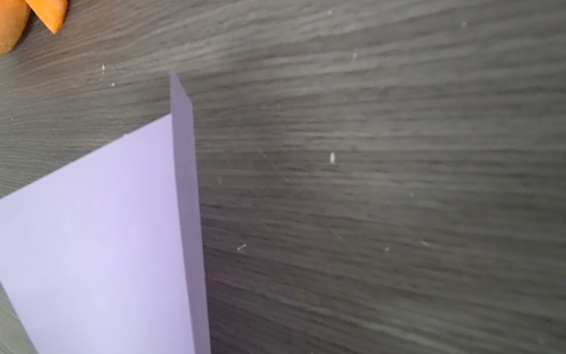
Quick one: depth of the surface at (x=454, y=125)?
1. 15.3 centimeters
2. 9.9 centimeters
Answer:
2
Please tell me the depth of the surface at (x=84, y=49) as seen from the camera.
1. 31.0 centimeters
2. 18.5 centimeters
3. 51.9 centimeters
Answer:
2
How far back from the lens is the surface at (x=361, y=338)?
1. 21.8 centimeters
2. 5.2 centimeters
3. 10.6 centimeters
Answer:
3
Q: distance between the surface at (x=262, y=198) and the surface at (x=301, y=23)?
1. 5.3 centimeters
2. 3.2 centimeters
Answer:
1
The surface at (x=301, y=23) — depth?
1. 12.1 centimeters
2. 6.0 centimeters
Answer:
1
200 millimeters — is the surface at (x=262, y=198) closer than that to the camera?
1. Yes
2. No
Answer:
1
